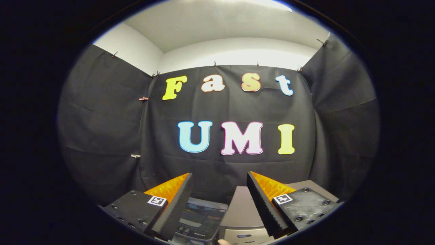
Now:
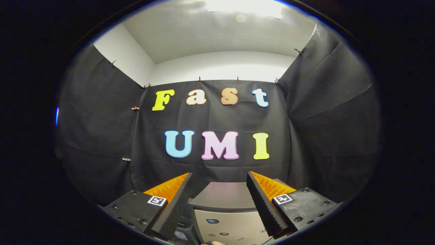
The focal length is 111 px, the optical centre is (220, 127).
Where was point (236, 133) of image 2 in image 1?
[260, 124]
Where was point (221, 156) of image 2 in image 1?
[244, 151]
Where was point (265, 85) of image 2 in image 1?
[288, 72]
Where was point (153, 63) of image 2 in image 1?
[161, 52]
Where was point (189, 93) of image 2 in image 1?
[205, 79]
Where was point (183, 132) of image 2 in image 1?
[199, 124]
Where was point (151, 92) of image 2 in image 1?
[161, 80]
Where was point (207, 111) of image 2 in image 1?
[227, 99]
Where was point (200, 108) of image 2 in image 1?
[218, 96]
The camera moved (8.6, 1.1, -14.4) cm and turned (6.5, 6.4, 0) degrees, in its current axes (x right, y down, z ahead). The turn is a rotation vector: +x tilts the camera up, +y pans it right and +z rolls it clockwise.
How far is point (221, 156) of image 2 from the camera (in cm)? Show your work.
In image 1: (244, 151)
Lens distortion: too large to triangulate
Depth ≈ 101.7 cm
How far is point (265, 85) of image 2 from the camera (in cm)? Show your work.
In image 1: (288, 72)
Lens distortion: too large to triangulate
Depth ≈ 130.2 cm
